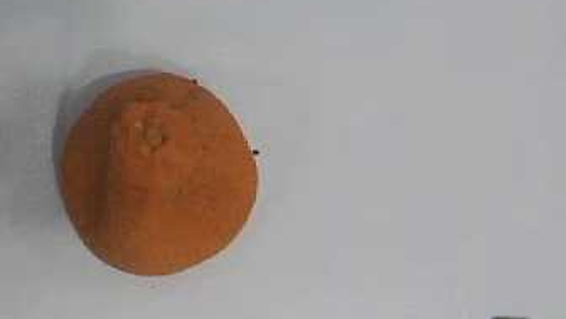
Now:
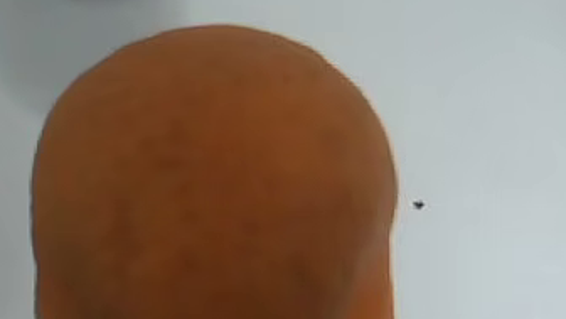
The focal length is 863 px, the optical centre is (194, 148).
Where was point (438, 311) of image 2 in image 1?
[270, 225]
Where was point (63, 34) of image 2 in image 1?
out of view
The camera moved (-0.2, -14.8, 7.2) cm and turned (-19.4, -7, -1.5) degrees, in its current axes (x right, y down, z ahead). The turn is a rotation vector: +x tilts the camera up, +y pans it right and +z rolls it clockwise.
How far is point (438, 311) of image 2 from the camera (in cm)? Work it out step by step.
Same point in image 1: (270, 225)
Lens distortion: small
Without the rotation = (270, 225) rotated by (19.4, 7, 1.5) degrees = (384, -70)
Parallax in y = -70 - 311 = -381 px
Pixels from centre = -70 - 148 = -218 px
Depth = (focal length * move down - pixels from centre * move ahead) / parallax = (863 * (-14.8) - (-218) * 7.2) / (-381) = (-12772.4 - (-1569.6)) / (-381) = -11202.8 / (-381) = 29.4 cm
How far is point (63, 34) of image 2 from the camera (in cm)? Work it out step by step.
Same point in image 1: out of view, so can't triangulate
Depth by eye: about 30.5 cm
